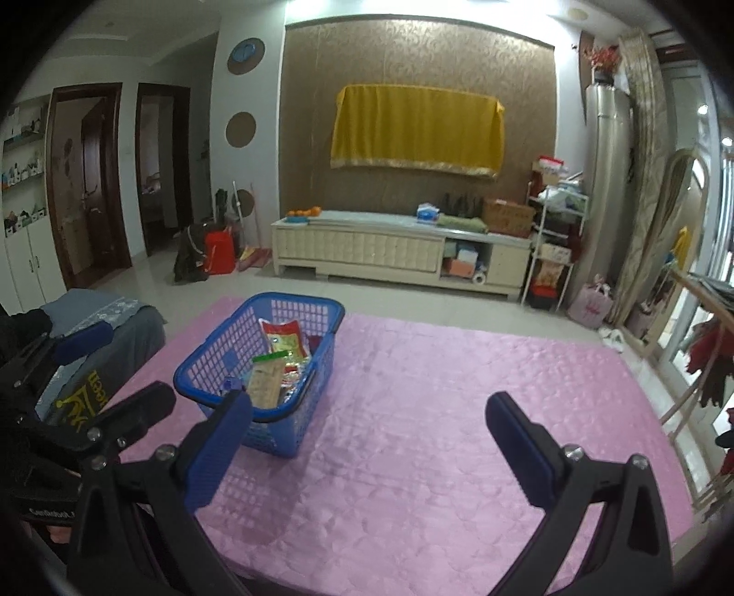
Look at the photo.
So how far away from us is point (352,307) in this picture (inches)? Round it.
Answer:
Depth: 58 inches.
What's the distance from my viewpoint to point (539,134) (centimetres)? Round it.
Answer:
Roughly 134 centimetres.
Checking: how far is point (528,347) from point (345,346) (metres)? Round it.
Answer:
Just about 0.39 metres.
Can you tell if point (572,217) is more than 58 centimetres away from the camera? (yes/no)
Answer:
Yes
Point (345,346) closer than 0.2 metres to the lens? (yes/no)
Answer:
No
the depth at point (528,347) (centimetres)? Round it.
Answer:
I'd estimate 53 centimetres.
